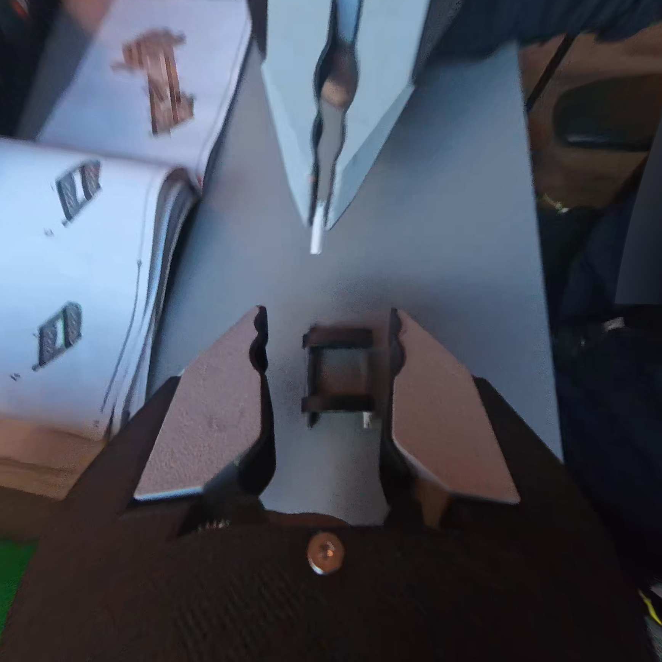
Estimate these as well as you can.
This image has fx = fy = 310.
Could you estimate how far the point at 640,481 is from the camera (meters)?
0.228 m.
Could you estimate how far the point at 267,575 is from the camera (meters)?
0.046 m.
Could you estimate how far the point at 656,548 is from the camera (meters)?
0.249 m.
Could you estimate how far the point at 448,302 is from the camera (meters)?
0.188 m.
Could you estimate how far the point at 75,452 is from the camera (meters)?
0.162 m.
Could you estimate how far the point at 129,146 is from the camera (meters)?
0.221 m.
